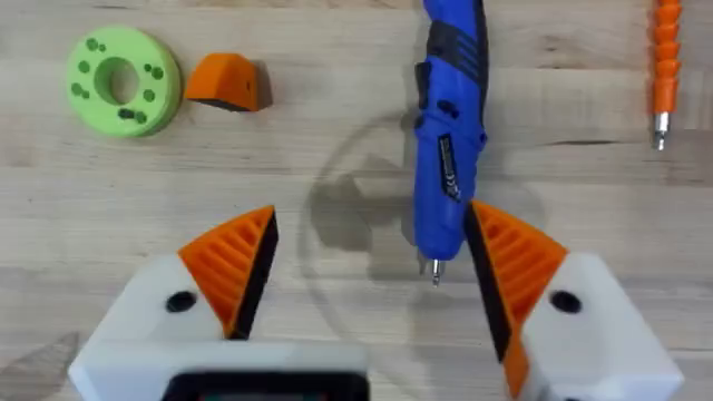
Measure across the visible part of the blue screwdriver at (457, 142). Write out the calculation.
Real span ≈ 5.1 cm
Opposite edges: (418, 141), (484, 143)
Apparent span = √((484 − 418)² + (143 − 141)²) = 66 px
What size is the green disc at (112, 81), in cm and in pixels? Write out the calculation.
Real span ≈ 9.1 cm
Opposite edges: (67, 81), (179, 81)
Apparent span = 179 − 67 = 112 px
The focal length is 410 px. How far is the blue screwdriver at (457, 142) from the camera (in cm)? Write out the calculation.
Depth = focal length × real span ÷ apparent span = 410 × 5.1 ÷ 66 = 31.7 cm
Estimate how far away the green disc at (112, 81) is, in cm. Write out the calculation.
Depth = focal length × real span ÷ apparent span = 410 × 9.1 ÷ 112 = 33.3 cm
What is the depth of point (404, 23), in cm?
33.3
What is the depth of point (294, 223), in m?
0.35
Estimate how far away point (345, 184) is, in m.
0.35
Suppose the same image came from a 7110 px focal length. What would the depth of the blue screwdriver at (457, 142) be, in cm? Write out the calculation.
Depth = focal length × real span ÷ apparent span = 7110 × 5.1 ÷ 66 = 549.4 cm
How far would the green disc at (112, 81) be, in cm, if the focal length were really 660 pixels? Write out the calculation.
Depth = focal length × real span ÷ apparent span = 660 × 9.1 ÷ 112 = 53.6 cm
